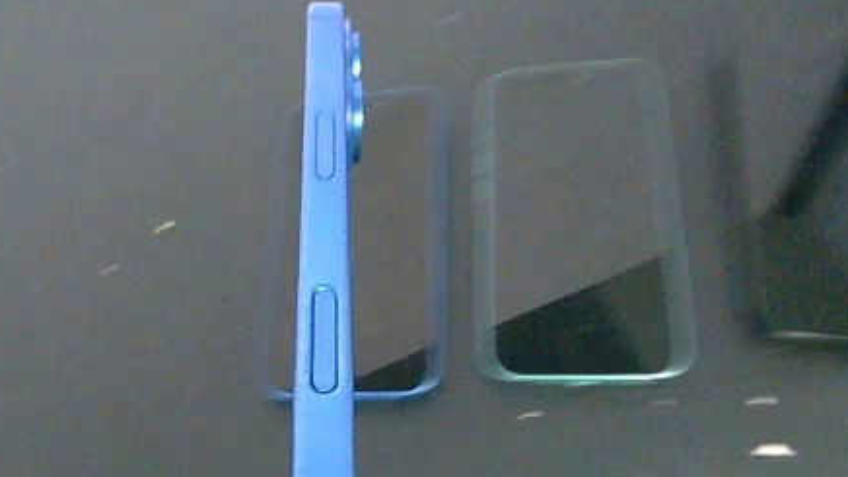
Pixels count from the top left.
Q1. If this photo is mirrored horizontally, which side of the blue phone at (x=325, y=326) will the teal-rimmed phone at (x=586, y=224) be on, right or left?
A1. Left

Q2. If this photo were rotated 90 degrees counterclockwise, would the teal-rimmed phone at (x=586, y=224) end up nearer the bottom or top?
A2. Top

